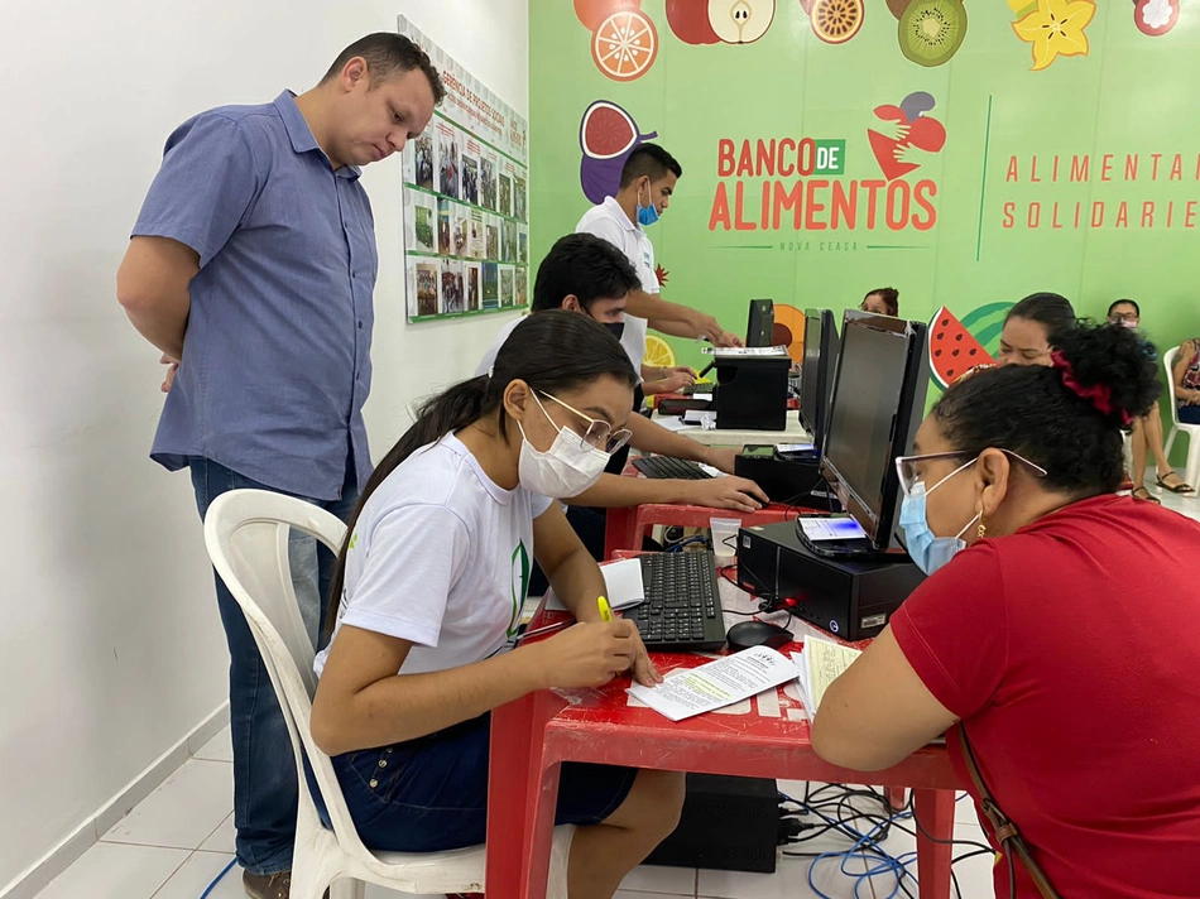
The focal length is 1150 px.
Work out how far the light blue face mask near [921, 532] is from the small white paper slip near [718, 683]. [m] 0.307
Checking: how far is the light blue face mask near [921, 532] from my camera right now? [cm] 138.1
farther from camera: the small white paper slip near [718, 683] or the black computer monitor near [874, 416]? black computer monitor
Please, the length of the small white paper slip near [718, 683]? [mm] 178
